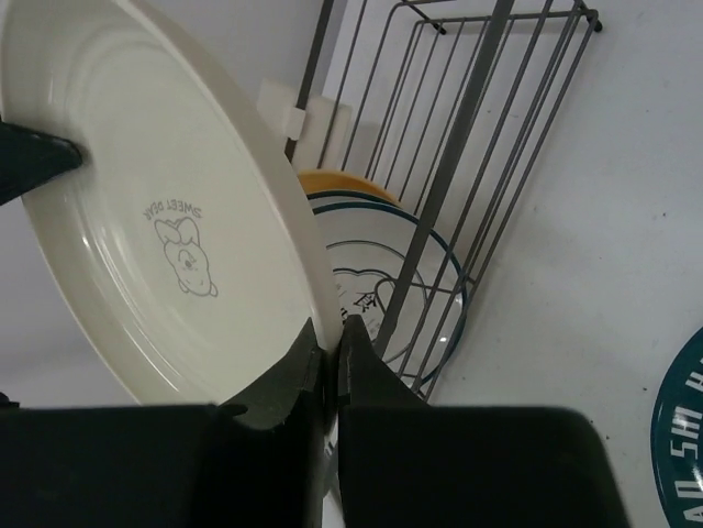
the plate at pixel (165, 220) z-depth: 7.2 inches.
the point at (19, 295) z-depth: 25.8 inches.
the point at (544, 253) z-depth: 11.9 inches.
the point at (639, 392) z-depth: 9.5 inches.
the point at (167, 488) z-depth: 1.2 inches.
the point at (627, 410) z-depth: 9.7 inches.
